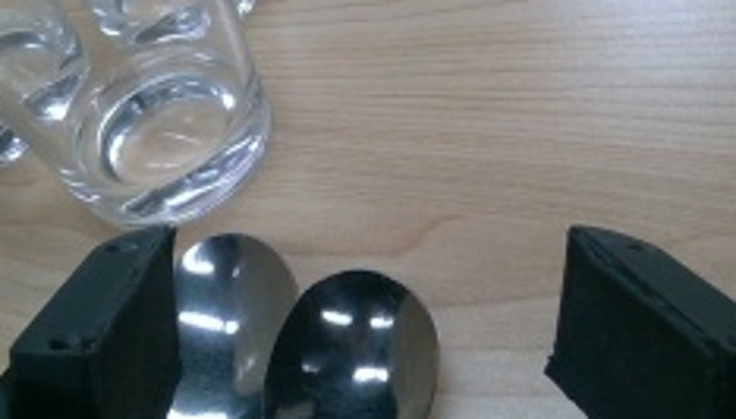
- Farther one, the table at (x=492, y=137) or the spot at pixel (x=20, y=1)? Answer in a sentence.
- Of the table at (x=492, y=137) and the spot at pixel (x=20, y=1), the one farther from the camera is the table at (x=492, y=137).
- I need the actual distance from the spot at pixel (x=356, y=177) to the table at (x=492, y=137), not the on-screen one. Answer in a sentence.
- Between the spot at pixel (x=356, y=177) and the table at (x=492, y=137), the distance is 3.8 centimetres.
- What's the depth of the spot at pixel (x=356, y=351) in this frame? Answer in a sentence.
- The estimated depth of the spot at pixel (x=356, y=351) from the camera is 13.6 centimetres.
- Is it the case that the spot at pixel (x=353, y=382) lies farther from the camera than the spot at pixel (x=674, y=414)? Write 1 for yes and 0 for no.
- 1
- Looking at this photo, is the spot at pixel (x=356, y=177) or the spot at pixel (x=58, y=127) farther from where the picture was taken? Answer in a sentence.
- Comparing the spot at pixel (x=356, y=177) with the spot at pixel (x=58, y=127), the object at greater depth is the spot at pixel (x=356, y=177).
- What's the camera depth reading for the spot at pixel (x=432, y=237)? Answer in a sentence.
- The spot at pixel (x=432, y=237) appears at a camera distance of 17.1 centimetres.
